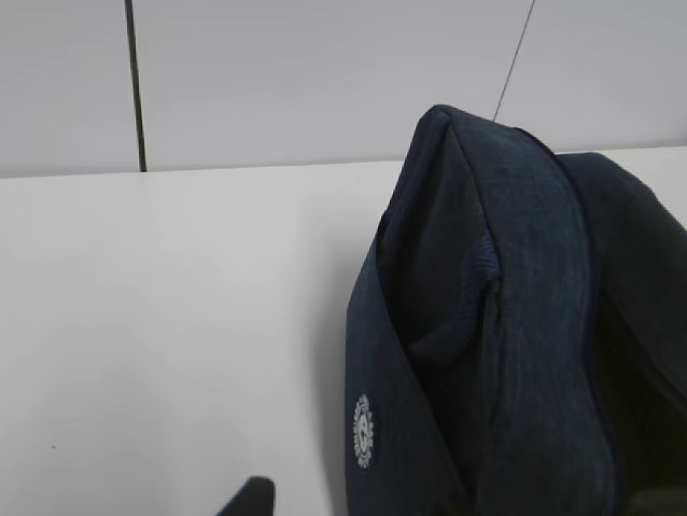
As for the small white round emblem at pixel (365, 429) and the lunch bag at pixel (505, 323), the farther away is the small white round emblem.
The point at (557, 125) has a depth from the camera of 0.628 m.
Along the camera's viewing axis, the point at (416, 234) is 0.261 m out.
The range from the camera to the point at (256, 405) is 0.328 m.
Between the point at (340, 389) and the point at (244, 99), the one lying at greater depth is the point at (244, 99).
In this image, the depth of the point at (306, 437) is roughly 0.318 m.
